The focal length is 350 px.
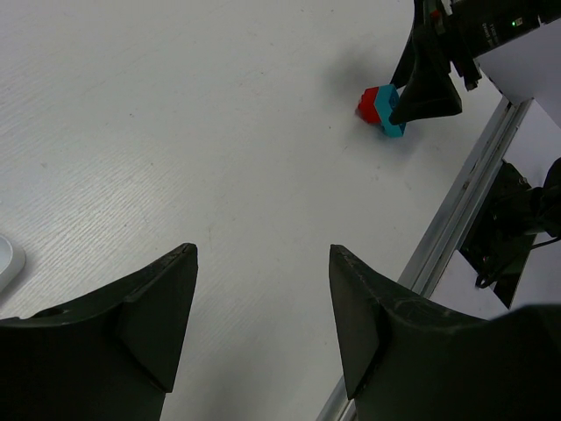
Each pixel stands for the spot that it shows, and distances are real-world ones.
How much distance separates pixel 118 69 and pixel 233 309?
26.4 centimetres

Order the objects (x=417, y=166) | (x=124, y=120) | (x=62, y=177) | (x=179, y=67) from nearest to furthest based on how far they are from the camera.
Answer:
1. (x=62, y=177)
2. (x=124, y=120)
3. (x=179, y=67)
4. (x=417, y=166)

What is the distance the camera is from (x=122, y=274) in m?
0.302

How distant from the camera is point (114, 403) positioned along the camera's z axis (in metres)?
0.077

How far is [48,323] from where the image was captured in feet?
0.206

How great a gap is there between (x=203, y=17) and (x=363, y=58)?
227mm

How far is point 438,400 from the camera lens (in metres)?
0.055

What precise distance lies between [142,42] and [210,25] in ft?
0.279

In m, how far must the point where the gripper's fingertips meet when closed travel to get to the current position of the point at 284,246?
0.223

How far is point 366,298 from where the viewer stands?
8.6 cm

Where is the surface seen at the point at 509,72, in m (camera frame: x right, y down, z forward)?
(0.432, -0.259, 0.622)

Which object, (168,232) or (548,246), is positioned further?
(548,246)

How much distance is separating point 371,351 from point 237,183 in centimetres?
29.8

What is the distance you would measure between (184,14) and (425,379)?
0.435 meters

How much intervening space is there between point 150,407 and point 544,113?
80.9 centimetres

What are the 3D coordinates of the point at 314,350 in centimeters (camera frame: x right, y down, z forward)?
(4.2, 14.2, 35.7)

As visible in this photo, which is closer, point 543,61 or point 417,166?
point 417,166

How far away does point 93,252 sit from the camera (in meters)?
0.297

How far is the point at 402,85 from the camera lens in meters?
0.442

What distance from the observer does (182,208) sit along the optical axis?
0.337m

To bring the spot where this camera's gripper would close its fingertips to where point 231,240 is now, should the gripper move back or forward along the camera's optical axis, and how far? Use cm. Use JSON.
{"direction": "forward", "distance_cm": 19.9}

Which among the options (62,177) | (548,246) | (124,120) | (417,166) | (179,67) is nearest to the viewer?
(62,177)

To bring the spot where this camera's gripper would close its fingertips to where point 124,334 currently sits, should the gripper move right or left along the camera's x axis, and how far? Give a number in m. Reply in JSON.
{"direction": "left", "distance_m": 0.029}

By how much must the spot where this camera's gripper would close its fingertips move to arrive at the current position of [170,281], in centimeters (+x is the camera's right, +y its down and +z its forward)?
(-2.9, 0.5, -3.6)

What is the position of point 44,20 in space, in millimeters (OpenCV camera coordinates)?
(-219, -184, 324)

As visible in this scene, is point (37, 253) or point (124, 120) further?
point (124, 120)

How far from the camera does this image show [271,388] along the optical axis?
1.085ft
